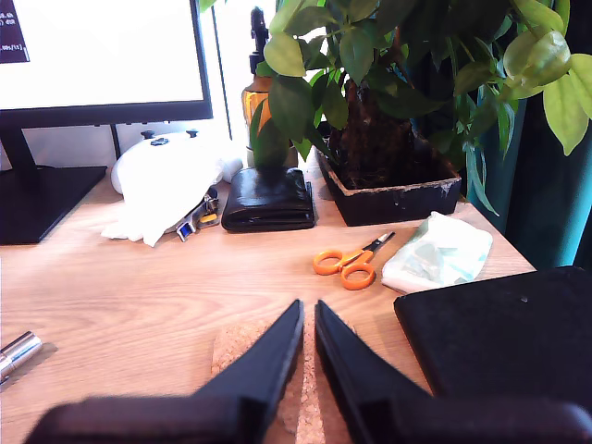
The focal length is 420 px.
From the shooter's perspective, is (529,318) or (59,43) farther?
(59,43)

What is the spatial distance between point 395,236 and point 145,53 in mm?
285

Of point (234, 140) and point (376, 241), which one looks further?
point (234, 140)

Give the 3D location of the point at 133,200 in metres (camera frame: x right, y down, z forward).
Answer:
(-0.178, -0.023, 0.446)

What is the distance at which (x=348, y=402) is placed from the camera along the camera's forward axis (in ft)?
0.26

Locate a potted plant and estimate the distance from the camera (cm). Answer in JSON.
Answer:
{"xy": [388, 139], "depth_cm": 46.7}

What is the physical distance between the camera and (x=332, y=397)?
0.310ft

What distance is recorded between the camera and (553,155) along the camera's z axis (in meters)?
0.53

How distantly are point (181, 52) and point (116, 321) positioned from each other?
0.24 meters

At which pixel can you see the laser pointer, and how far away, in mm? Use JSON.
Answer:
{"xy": [14, 355], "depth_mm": 283}

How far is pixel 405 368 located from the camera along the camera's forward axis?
278 mm

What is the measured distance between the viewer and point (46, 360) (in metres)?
0.30

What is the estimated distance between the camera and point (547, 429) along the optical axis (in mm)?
52

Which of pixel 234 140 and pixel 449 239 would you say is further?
pixel 234 140

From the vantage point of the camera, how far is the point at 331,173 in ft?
1.45

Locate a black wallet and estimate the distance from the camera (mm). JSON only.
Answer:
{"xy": [269, 198], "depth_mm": 439}

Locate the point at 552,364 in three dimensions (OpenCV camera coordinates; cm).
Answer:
(14.2, 8.1, 23.9)

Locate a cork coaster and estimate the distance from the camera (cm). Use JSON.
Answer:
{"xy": [236, 347], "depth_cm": 28.9}

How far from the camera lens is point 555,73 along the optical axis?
0.977 feet

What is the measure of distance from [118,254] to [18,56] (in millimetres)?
199

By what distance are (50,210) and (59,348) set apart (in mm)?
232
